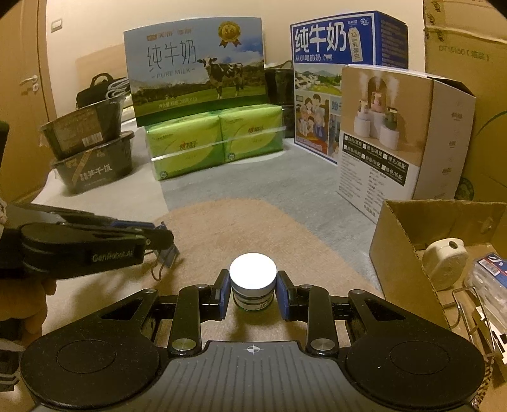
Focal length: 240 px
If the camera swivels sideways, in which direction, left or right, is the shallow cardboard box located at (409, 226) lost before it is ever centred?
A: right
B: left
B

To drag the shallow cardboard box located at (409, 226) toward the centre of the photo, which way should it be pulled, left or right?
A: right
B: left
B

